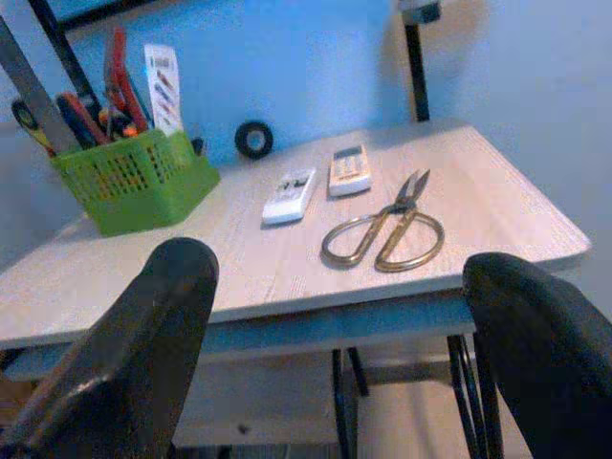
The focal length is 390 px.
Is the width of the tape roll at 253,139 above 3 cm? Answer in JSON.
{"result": true}

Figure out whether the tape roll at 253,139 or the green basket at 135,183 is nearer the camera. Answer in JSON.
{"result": "green basket"}

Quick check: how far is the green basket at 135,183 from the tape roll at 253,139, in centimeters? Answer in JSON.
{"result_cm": 25.3}

